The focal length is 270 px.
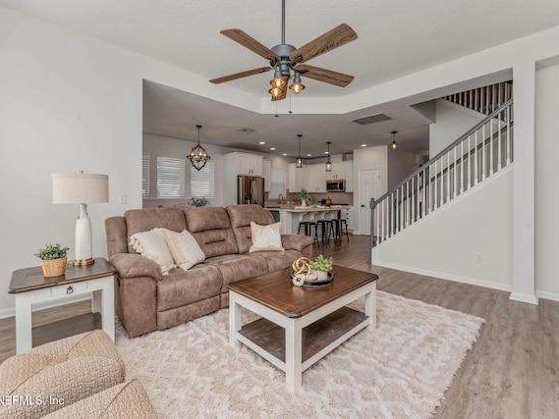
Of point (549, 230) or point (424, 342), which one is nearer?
point (424, 342)

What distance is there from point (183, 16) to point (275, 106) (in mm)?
2436

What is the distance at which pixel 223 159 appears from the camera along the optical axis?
8.12 m

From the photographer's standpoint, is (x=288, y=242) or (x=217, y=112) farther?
(x=217, y=112)

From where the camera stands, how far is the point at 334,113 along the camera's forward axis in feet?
16.5

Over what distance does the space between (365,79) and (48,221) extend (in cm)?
458

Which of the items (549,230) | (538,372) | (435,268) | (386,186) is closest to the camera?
(538,372)

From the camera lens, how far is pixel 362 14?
107 inches

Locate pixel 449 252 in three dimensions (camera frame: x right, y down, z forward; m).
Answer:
(2.48, 0.63, 4.11)

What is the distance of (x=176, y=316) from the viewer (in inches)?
95.2

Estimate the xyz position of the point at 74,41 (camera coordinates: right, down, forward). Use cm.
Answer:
(-228, -186, 296)

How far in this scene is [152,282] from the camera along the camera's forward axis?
2.29 metres

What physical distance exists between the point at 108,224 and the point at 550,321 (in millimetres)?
4454

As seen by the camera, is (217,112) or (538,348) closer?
(538,348)

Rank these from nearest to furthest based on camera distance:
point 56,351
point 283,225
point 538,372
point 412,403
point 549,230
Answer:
point 56,351
point 412,403
point 538,372
point 549,230
point 283,225

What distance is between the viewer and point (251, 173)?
8180mm

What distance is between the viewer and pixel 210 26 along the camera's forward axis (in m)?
2.87

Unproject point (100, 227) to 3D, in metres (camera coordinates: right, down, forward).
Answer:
(-2.10, 0.21, 3.15)

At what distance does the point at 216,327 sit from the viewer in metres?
2.45

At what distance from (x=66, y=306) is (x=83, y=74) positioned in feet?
8.51

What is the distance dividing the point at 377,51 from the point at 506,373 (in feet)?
11.3

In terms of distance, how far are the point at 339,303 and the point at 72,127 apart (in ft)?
10.8

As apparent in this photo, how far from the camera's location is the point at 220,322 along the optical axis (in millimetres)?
2542
